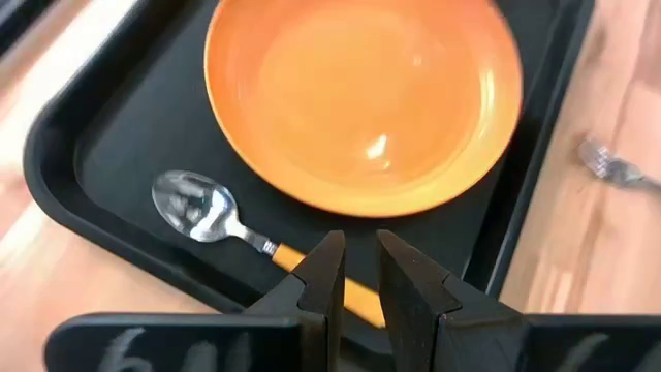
(1) Would the centre of the photo get closer to the spoon @ (193,202) if the spoon @ (193,202) were nudged slightly leftward?
Solution: no
(2) Is the fork @ (614,169) inside a full-height crop that spans from the image's right edge to the gripper?
Solution: yes
(3) Reading the picture like a line of English text, which of the fork @ (614,169) or the yellow-orange handle @ (362,301) would you reach last?
Solution: the fork
(4) For the spoon @ (193,202) to have a smaller x coordinate than the yellow-orange handle @ (362,301), which way must the x-axis increase across the image: left or right?
Solution: right
(5) If the photo were flipped vertically, which side would the tray @ (125,128) be on, left or right?
Solution: left
